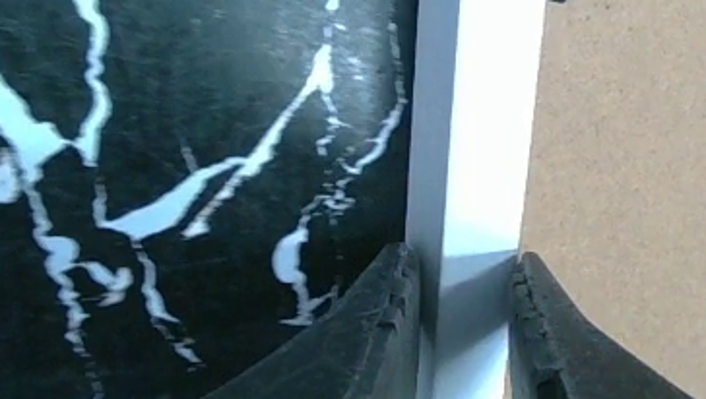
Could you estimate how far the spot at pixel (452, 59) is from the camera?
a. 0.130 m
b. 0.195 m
a
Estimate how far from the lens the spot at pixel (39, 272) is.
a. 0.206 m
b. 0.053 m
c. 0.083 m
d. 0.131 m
d
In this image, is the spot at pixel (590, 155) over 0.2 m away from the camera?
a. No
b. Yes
a
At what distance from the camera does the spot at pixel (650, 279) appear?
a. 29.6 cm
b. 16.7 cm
b
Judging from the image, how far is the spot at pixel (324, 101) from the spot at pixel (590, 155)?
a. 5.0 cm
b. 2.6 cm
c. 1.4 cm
a
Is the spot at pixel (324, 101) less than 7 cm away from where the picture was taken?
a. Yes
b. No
b
